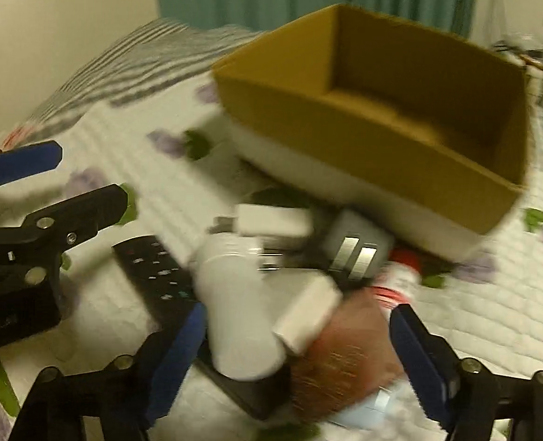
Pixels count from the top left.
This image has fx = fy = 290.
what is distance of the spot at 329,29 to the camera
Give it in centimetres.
26.1 cm.
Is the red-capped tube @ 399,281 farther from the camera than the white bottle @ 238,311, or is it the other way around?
The red-capped tube.
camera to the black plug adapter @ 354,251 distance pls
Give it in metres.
0.161 m.
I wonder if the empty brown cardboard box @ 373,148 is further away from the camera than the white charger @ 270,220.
Nope.
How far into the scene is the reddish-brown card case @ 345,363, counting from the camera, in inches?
5.4 in.
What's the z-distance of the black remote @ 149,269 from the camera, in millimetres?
176 mm.
